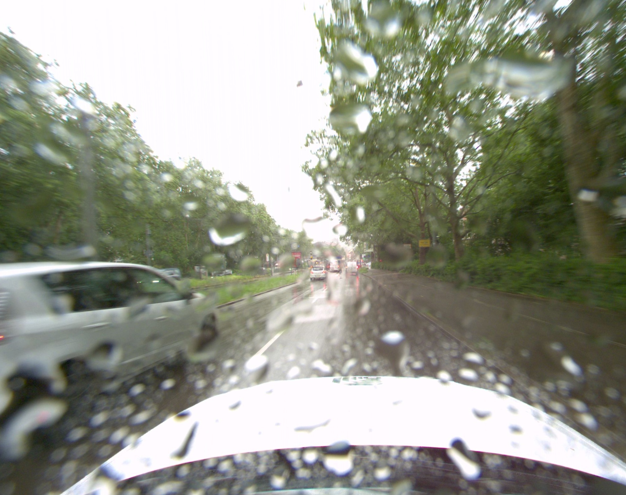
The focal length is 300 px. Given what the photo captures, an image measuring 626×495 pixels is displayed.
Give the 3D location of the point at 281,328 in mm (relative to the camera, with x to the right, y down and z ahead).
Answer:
(-720, 1928, 7331)

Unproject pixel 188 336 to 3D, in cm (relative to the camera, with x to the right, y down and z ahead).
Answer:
(-192, 139, 497)

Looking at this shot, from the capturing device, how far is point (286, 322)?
8.08m

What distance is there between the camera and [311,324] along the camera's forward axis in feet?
25.4

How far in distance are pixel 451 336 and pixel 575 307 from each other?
4.10m

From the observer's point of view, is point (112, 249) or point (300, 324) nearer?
point (300, 324)

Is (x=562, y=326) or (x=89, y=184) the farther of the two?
(x=89, y=184)

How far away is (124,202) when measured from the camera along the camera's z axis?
97.0ft

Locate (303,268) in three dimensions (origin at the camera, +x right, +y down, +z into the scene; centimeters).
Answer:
(-115, 303, 4447)

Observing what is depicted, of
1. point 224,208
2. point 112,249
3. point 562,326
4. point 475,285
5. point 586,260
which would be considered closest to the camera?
point 562,326

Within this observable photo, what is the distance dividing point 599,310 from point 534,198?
1116 inches

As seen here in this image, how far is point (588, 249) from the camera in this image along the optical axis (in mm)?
7346

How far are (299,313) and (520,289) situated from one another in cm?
829

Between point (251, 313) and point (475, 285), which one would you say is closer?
point (251, 313)

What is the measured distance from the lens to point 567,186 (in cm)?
2732

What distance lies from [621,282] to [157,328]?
959 cm

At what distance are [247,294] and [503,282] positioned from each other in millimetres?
12131

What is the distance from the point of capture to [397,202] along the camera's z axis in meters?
34.1

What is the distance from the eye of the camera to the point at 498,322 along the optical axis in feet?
20.4

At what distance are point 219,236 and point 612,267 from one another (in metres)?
79.4

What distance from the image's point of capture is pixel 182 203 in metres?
52.7

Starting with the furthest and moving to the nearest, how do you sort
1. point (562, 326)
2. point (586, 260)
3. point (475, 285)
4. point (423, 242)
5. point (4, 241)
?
point (4, 241), point (423, 242), point (475, 285), point (586, 260), point (562, 326)

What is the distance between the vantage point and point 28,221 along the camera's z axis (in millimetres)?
27887
